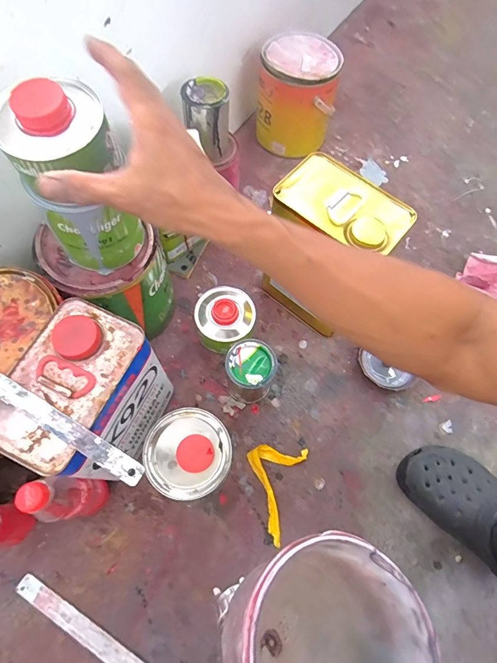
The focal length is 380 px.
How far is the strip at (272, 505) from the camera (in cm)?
57.7
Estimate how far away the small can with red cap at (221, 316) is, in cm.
64.6
